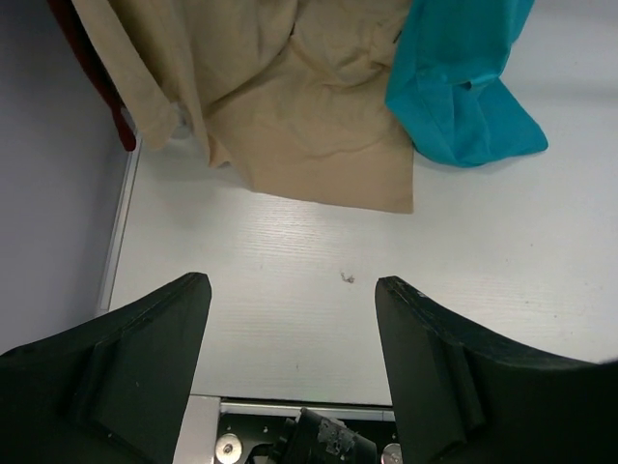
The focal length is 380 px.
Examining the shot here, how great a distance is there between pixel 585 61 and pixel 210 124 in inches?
21.46

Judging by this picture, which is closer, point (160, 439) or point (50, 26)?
point (160, 439)

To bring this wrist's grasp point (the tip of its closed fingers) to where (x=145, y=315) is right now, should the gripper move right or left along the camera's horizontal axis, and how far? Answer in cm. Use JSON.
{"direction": "left", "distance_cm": 3.5}

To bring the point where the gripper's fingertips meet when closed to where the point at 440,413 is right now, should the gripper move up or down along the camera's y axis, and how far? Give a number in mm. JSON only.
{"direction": "down", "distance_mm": 21}

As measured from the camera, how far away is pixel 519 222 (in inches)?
18.82

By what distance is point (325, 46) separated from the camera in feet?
1.761

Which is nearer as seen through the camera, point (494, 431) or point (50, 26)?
point (494, 431)

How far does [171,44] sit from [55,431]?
32.4 centimetres

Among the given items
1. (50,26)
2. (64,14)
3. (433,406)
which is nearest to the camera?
(433,406)

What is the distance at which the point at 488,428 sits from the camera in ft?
0.205

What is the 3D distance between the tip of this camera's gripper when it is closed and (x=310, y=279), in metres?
0.313

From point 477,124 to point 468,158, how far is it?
0.158ft

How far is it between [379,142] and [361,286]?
0.643 ft

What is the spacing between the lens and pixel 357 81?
52.4 centimetres

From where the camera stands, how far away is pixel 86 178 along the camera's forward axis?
1.480ft

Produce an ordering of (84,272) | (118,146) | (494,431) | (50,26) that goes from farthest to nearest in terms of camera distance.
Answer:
1. (118,146)
2. (84,272)
3. (50,26)
4. (494,431)

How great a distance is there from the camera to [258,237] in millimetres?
476

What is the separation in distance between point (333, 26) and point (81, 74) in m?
0.344

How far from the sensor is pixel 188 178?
499 mm

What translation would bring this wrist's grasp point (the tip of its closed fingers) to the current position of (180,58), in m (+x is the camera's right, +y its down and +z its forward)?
(-0.103, -0.171, 0.174)

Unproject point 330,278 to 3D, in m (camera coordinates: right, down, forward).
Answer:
(0.031, 0.050, 0.460)

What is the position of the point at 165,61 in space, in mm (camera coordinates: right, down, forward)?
(-118, -148, 315)

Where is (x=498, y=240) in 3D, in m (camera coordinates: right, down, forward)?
(0.243, 0.003, 0.472)

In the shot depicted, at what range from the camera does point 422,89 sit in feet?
1.475

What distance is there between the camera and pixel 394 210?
1.586ft

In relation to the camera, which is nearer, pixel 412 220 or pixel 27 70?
pixel 27 70

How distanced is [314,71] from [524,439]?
0.538 m
